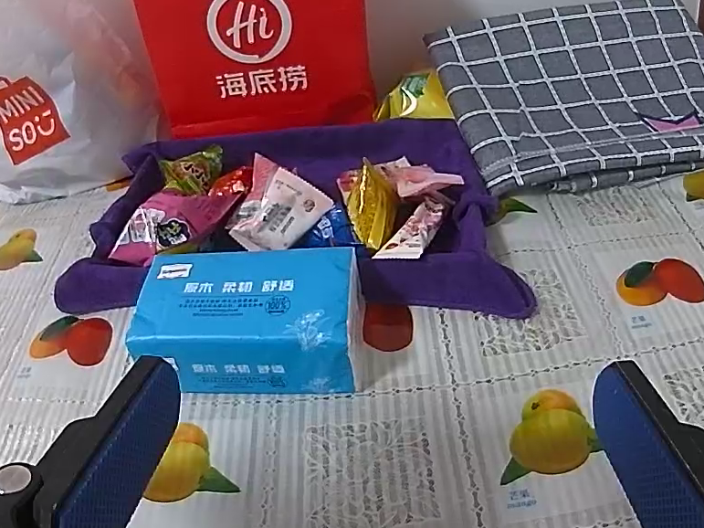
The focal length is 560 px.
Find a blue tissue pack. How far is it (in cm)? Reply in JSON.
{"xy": [272, 321], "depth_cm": 34.5}
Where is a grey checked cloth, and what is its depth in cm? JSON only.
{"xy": [571, 98], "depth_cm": 57.3}
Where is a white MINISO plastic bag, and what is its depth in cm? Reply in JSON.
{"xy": [28, 73], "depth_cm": 47.7}
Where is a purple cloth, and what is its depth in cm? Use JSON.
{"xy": [455, 275], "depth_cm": 41.0}
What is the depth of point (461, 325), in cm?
40.6
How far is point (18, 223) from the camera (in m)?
0.55
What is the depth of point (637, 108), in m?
0.56
